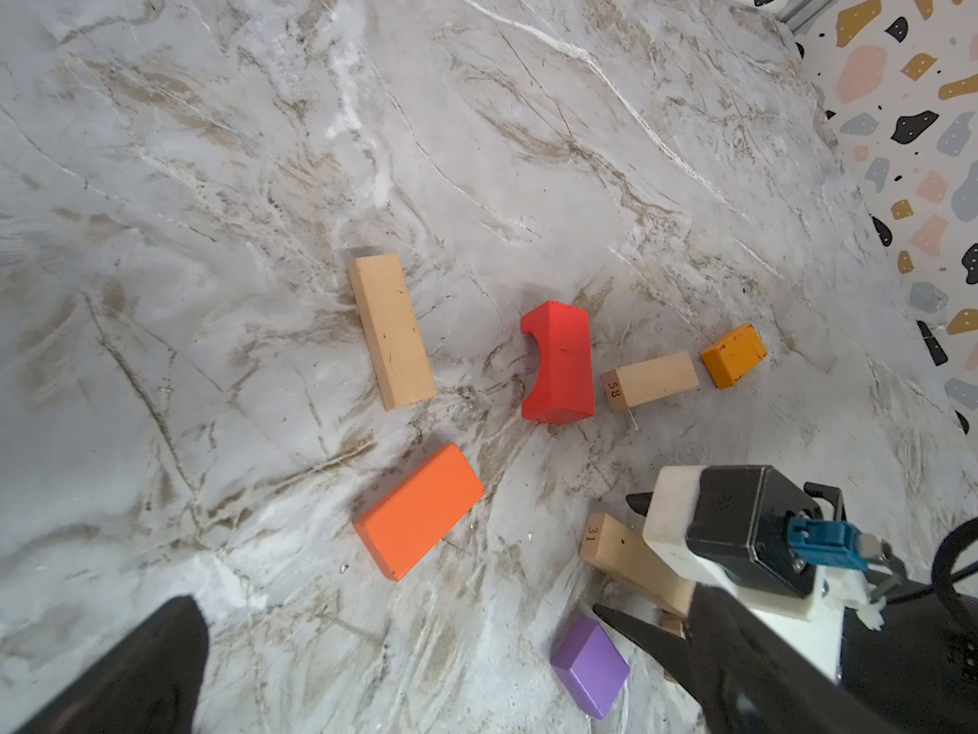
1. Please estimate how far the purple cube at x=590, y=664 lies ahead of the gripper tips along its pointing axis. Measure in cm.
9.7
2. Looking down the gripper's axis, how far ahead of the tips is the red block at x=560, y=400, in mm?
171
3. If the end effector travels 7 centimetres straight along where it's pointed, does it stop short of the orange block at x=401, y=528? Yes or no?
yes
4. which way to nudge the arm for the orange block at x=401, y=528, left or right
left
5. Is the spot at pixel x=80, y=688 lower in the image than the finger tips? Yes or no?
yes
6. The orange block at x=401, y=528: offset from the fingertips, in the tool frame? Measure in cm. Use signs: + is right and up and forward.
-2.1, -9.0, 11.0
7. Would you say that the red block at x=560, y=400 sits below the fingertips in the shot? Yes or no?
no
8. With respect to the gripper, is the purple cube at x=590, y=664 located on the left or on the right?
right
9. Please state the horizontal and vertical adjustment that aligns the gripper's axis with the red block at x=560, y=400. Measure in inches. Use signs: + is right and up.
2.5, -2.6
